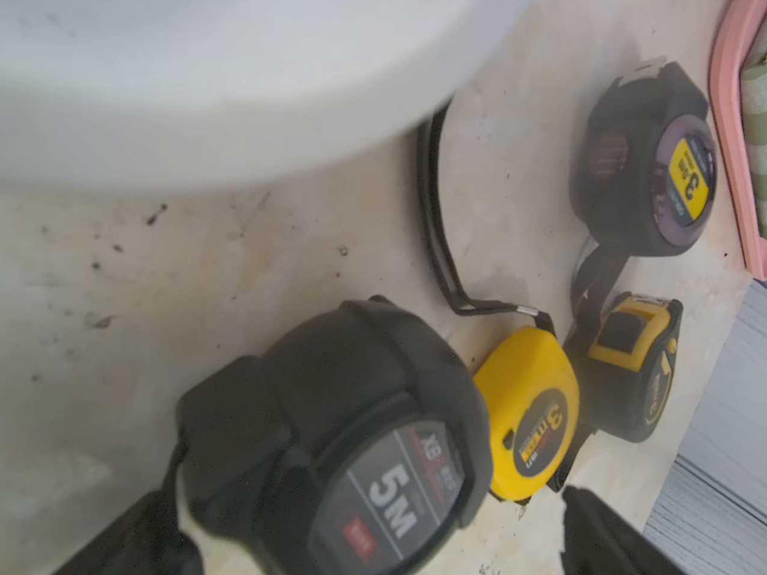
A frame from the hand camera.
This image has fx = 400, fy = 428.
[request] How much do the fingers need to go left or right to get in line with the yellow label seen at (690, 180)?
1) 12.4 cm right
2) 12.4 cm left
[reply] 1
[request] How much do the fingers need to go left or right to get in line with the black tape measure seen at (352, 447)?
[reply] 0.4 cm left
[request] How far must you still advance to be level with the yellow label seen at (690, 180)?
1) 13.7 cm
2) 9.5 cm
3) 6.6 cm
[reply] 2
[request] Does pointing the jaws straight at the yellow label seen at (690, 180) require an upward or a downward shift in the gripper camera image?
1) down
2) up
[reply] 2
